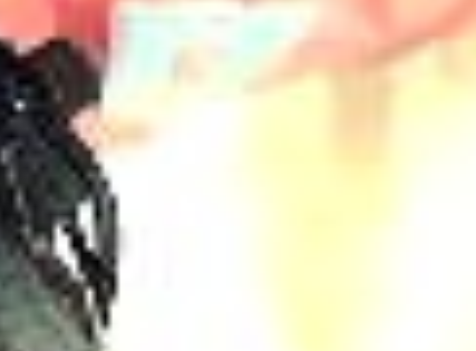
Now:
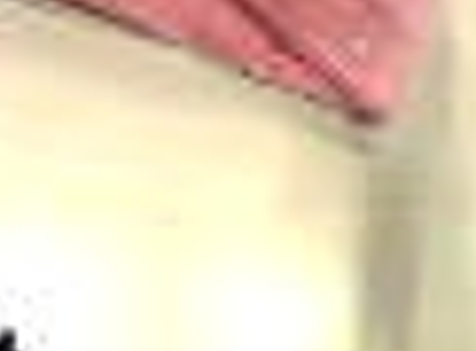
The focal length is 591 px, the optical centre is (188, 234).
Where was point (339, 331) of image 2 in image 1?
[218, 318]
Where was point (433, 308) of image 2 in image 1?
[339, 257]
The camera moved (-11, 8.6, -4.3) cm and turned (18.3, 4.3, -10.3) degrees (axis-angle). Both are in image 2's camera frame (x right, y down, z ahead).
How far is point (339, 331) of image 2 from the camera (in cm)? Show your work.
In image 1: (218, 318)
Lens distortion: small
Corrected for the turn = (218, 318) rotated by (-18.3, -4.3, 10.3) degrees = (139, 527)
Shift in x = 139 - 339 = -200 px
Pixels from centre = 139 - 188 = -49 px
Depth = (focal length * move right - pixels from centre * move ahead) / shift = (591 * (-11) - (-49) * (-4.3)) / (-200) = (-6501 - 210.7) / (-200) = -6711.7 / (-200) = 33.6 cm
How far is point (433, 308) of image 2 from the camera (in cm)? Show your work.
In image 1: (339, 257)
Lens distortion: too large to triangulate
Depth by eye ≈ 36.9 cm
